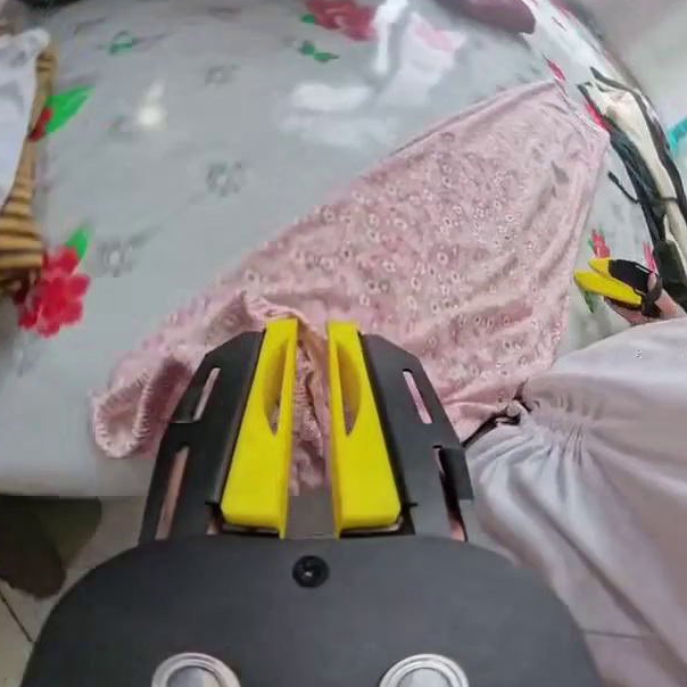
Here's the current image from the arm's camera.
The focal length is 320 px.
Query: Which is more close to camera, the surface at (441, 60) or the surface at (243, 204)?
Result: surface at (243, 204)
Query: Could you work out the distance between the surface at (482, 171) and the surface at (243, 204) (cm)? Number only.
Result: 36.8
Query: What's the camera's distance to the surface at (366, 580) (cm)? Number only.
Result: 4.8
